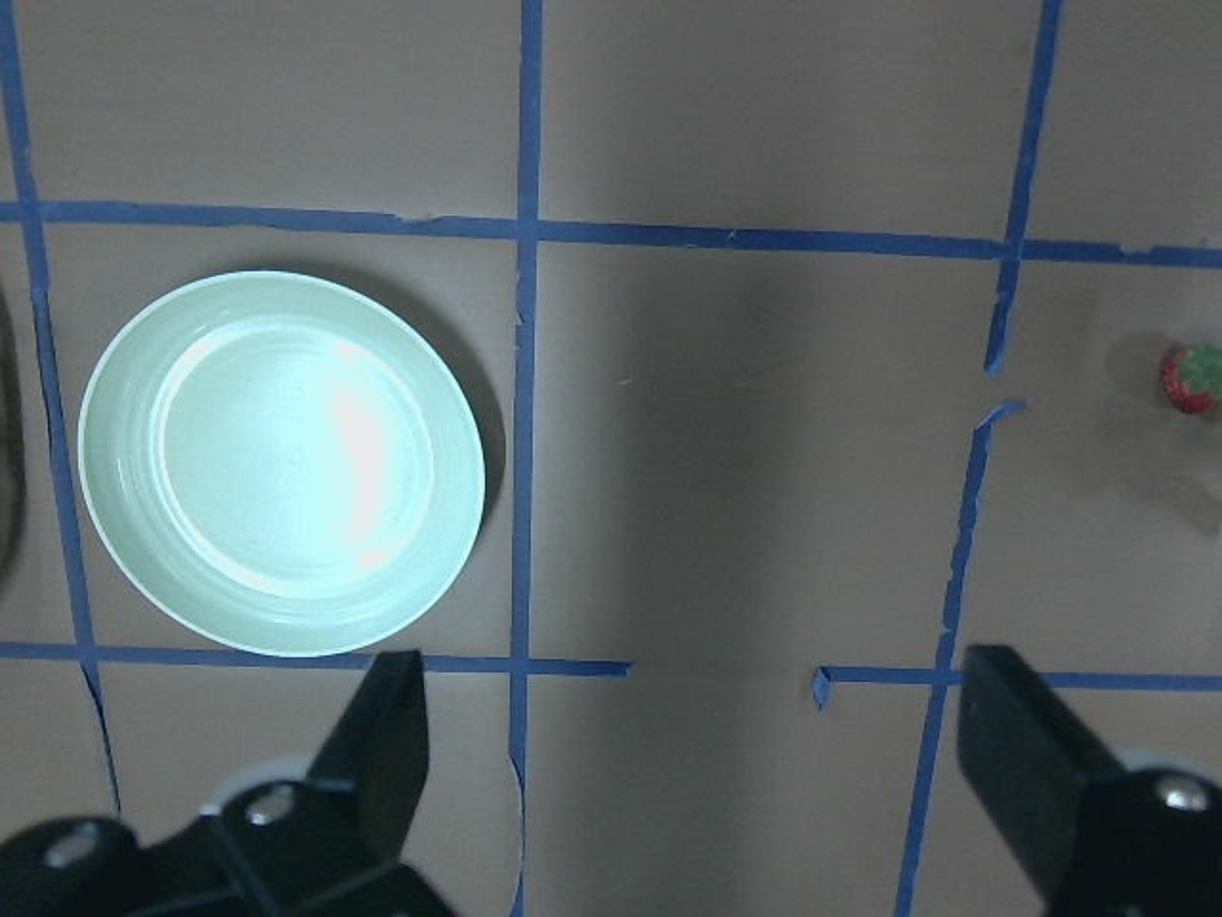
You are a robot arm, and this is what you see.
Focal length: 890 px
Query: 8 cm: is the plate at (x=287, y=459) wider than that?
Result: yep
Query: Compute the depth of the plate at (x=287, y=459) in camera coordinates.
Result: around 45.6 cm
